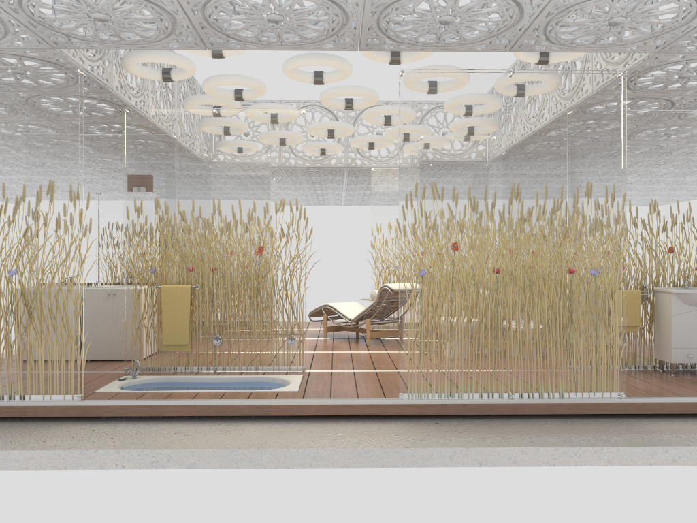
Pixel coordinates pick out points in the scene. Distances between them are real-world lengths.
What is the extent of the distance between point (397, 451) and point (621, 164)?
2.84m

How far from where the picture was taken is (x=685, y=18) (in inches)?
166

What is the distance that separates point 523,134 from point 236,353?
3361 mm

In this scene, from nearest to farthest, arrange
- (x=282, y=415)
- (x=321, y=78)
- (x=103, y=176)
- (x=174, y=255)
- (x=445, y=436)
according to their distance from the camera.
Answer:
(x=445, y=436) < (x=282, y=415) < (x=174, y=255) < (x=321, y=78) < (x=103, y=176)

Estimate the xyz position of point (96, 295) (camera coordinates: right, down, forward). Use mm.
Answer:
(-2761, 377, 6626)

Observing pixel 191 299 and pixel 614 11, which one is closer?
pixel 614 11

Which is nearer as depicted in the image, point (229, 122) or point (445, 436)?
point (445, 436)

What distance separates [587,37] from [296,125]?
272 centimetres

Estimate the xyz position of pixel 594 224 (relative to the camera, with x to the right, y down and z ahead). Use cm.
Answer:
(195, -29, 478)

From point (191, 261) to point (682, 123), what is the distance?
509 cm

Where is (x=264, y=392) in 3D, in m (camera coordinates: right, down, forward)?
(-0.70, 1.09, 5.04)

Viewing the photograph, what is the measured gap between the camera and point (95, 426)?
4604mm

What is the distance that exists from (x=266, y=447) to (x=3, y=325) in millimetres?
2342

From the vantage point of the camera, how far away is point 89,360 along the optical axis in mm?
6648

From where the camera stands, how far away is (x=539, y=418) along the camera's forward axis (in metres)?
4.84

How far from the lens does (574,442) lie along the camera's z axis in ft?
13.7

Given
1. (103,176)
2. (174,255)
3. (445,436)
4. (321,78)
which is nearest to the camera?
(445,436)

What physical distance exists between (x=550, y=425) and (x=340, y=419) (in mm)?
1625

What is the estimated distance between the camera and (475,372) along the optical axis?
15.6 ft

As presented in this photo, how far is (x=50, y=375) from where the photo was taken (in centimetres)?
469

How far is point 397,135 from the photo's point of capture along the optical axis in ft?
30.9

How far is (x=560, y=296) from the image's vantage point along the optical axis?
477 cm

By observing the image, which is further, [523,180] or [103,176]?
[103,176]
